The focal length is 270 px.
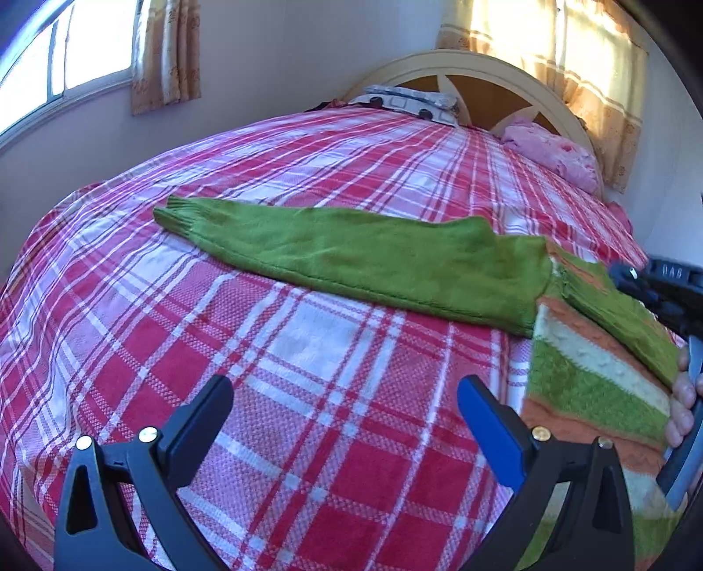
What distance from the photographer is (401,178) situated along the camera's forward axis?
37.2 cm

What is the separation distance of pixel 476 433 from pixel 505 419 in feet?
0.06

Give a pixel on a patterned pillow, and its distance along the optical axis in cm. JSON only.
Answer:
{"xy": [409, 99], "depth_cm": 112.9}

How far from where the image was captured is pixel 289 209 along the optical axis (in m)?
0.27

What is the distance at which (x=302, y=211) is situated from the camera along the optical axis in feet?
0.88

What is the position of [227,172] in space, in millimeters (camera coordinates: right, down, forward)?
(-176, -192, 348)

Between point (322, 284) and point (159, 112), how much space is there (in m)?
1.45

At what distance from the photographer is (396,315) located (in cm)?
18.4

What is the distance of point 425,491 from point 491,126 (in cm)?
184.6

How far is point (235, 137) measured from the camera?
523mm

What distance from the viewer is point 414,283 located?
20.5 centimetres

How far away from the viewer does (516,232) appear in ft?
1.02

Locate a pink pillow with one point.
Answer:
(554, 154)

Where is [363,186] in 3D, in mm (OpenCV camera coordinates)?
(26, -151, 335)

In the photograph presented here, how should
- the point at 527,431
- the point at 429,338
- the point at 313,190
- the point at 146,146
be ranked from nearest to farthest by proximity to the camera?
the point at 527,431 → the point at 429,338 → the point at 313,190 → the point at 146,146

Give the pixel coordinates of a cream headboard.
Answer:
(483, 75)

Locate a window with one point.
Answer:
[48,79]

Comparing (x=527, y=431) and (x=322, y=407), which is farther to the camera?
(x=322, y=407)

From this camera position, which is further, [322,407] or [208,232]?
[208,232]

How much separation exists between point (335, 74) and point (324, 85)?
0.405 ft

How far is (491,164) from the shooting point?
59.9 cm
